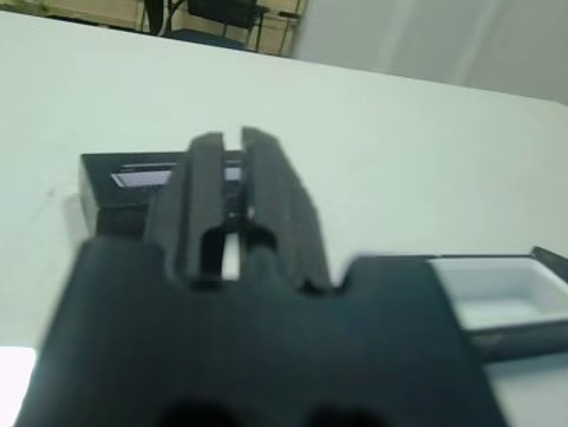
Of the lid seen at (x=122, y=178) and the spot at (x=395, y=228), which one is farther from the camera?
the spot at (x=395, y=228)
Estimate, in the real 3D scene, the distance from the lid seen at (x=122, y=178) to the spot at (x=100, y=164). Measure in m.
about 0.017 m
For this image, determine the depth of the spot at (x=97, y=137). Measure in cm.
about 27.7 cm
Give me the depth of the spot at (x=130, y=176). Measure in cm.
about 19.9 cm
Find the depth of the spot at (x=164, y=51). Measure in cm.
about 53.0 cm
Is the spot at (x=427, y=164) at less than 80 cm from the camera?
yes
